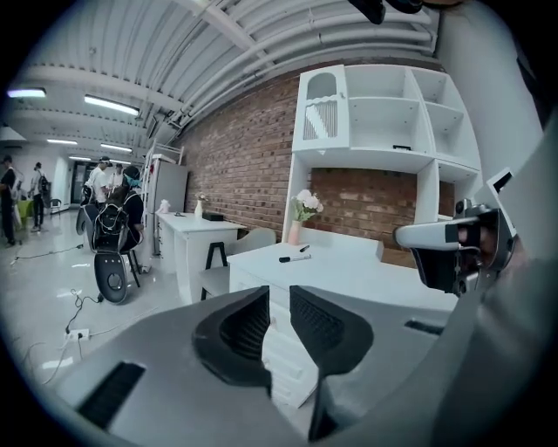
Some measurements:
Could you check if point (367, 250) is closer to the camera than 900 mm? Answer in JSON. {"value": true}
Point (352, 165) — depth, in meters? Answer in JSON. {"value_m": 0.709}
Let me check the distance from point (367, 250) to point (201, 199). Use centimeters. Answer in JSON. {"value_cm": 179.5}
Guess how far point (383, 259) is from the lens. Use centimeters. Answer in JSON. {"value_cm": 51.6}
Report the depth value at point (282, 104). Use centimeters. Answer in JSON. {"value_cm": 105.4}
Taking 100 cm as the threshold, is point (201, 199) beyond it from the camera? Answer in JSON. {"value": true}
